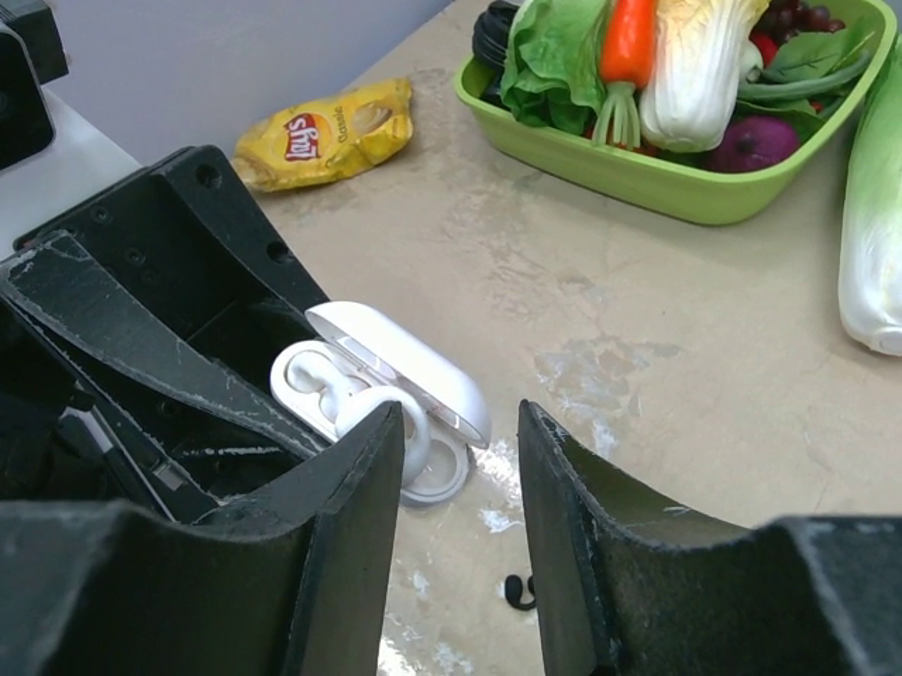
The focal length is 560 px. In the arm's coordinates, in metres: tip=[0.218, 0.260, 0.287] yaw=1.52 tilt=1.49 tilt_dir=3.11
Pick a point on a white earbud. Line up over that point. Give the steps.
White earbud: pixel (346, 402)
Where the gripper would land: (456, 413)
Offset right in the picture ≈ -0.030 m
Offset up in the picture ≈ 0.005 m
Picture right, in the arm's axes = (cos(yaw), sin(yaw)) = (cos(1.52), sin(1.52)) = (0.051, 0.999)
Picture up, in the arm's axes = (-sin(yaw), cos(yaw)) = (-0.999, 0.051)
Move = offset right × picture right + offset up × picture up = -0.030 × (0.051, 0.999) + 0.005 × (-0.999, 0.051) = (-0.007, -0.030) m
Goal = tip + move = (0.218, 0.260) + (-0.007, -0.030) = (0.211, 0.230) m
Distance to move = √((-0.007)² + (-0.030)²) = 0.031 m
Already lined up (within 0.02 m)? 0.031 ≥ 0.02, so no
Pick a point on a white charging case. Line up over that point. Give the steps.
White charging case: pixel (368, 345)
Where the gripper would land: (456, 413)
Offset right in the picture ≈ -0.022 m
Offset up in the picture ≈ 0.017 m
Picture right, in the arm's axes = (cos(yaw), sin(yaw)) = (cos(1.52), sin(1.52)) = (0.051, 0.999)
Picture up, in the arm's axes = (-sin(yaw), cos(yaw)) = (-0.999, 0.051)
Move = offset right × picture right + offset up × picture up = -0.022 × (0.051, 0.999) + 0.017 × (-0.999, 0.051) = (-0.018, -0.021) m
Goal = tip + move = (0.218, 0.260) + (-0.018, -0.021) = (0.200, 0.239) m
Distance to move = √((-0.018)² + (-0.021)²) = 0.028 m
Already lined up (within 0.02 m)? 0.028 ≥ 0.02, so no
